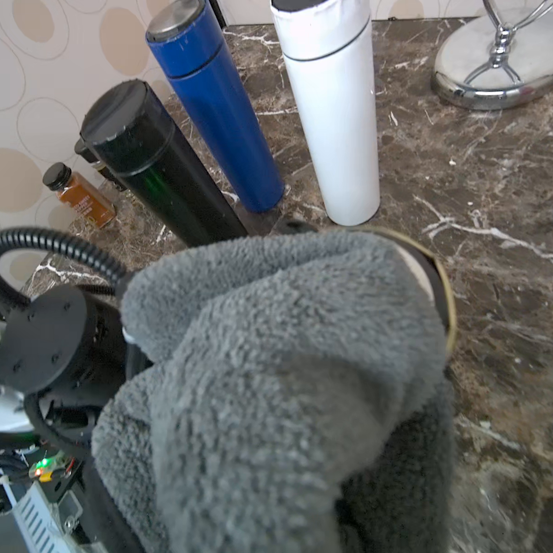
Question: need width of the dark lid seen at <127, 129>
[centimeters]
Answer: 5.8 centimeters

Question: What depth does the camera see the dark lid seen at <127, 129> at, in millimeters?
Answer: 211 millimeters

